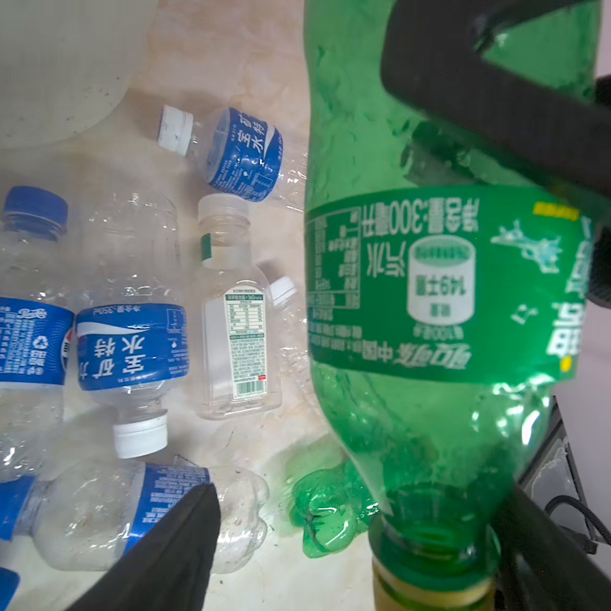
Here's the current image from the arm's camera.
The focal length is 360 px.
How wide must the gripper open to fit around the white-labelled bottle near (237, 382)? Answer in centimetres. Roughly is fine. About 5 centimetres
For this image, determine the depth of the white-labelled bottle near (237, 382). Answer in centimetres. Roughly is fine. About 25 centimetres
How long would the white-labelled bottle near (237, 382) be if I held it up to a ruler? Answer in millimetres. About 159 millimetres
